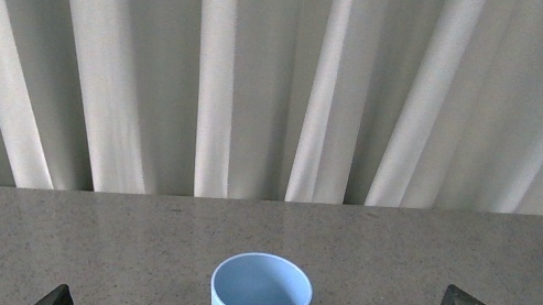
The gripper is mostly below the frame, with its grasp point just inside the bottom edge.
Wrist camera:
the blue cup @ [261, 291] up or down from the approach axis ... Down
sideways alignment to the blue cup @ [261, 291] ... Right 0.037 metres
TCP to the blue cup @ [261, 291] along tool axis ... 0.228 metres
